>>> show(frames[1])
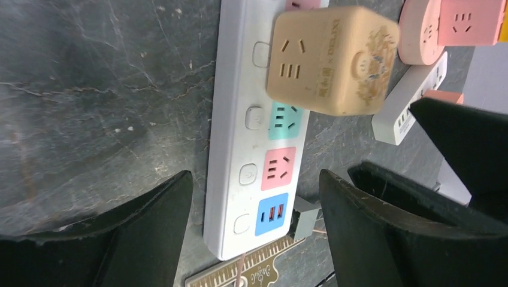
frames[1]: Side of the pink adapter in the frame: right.
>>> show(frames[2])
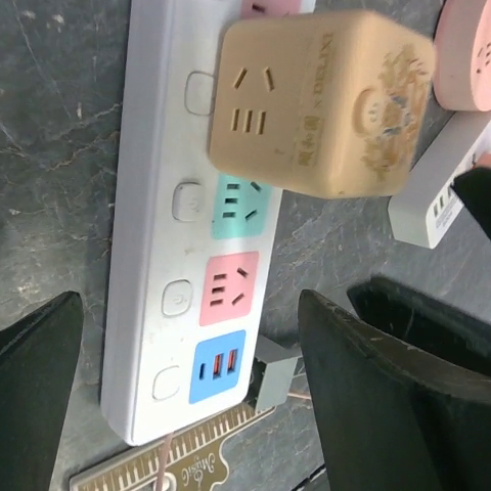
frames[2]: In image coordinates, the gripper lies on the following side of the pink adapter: left.
